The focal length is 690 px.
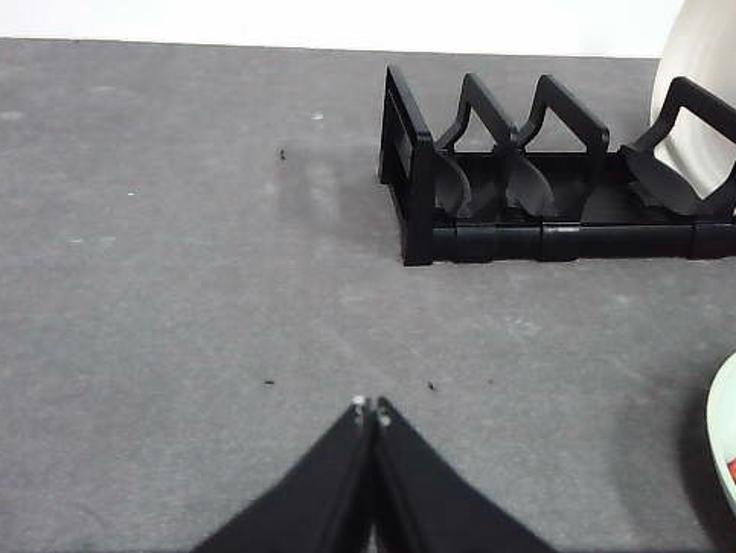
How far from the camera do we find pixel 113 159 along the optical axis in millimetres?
490

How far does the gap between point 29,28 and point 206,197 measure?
0.40 metres

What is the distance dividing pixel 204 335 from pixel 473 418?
0.13 m

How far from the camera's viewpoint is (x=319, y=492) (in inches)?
3.62

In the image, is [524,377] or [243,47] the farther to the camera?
[243,47]

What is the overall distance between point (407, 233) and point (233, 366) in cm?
13.0

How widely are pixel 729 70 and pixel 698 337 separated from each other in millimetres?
219

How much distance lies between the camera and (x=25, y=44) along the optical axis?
695 mm

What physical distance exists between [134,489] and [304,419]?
0.07 metres

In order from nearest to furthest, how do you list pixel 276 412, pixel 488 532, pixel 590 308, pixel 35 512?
pixel 488 532 → pixel 35 512 → pixel 276 412 → pixel 590 308

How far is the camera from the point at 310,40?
0.75 meters

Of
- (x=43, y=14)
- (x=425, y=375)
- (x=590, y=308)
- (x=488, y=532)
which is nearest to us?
(x=488, y=532)

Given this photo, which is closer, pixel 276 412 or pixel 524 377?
pixel 276 412

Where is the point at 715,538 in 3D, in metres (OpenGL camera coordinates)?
(0.129, -0.097, -0.257)

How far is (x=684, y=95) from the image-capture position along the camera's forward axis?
463mm

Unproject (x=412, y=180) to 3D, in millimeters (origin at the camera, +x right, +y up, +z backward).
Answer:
(24, 52, -377)

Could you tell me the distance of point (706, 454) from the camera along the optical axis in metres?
0.29

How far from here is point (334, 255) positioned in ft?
1.32

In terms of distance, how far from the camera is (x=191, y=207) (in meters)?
0.44

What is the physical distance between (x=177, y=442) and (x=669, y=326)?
254 millimetres

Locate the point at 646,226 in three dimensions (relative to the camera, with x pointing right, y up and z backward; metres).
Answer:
(0.166, 0.030, -0.413)

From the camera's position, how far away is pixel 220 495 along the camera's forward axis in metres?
0.26

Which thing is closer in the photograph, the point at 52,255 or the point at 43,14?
the point at 52,255
